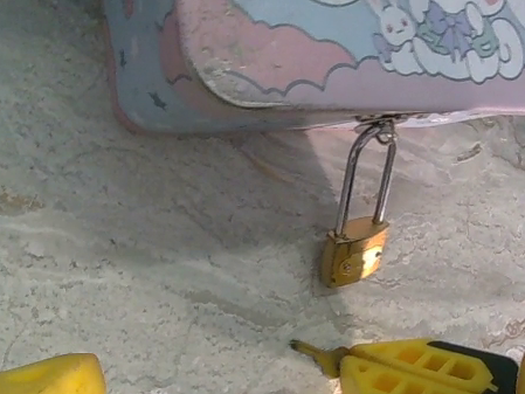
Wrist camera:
1. Find the pastel cartoon tin and give the pixel.
(331, 16)
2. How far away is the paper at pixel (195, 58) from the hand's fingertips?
not in view
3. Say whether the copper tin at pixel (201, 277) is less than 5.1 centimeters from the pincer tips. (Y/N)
copper tin not found
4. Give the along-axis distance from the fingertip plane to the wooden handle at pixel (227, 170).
wooden handle not found
